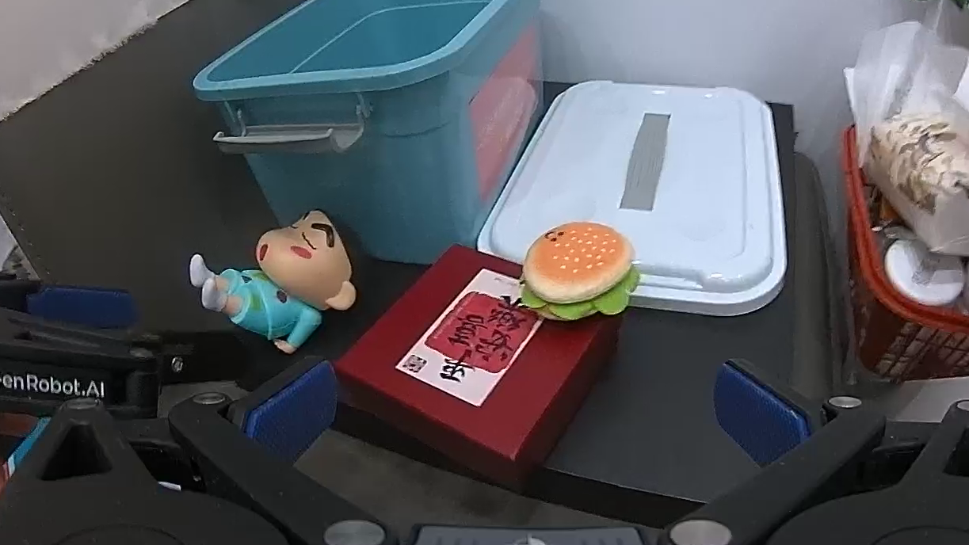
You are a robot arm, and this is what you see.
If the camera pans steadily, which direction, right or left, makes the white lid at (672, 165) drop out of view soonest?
left
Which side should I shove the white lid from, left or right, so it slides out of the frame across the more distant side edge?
right
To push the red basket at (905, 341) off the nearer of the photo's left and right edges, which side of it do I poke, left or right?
left
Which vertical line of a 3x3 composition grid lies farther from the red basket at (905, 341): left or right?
left
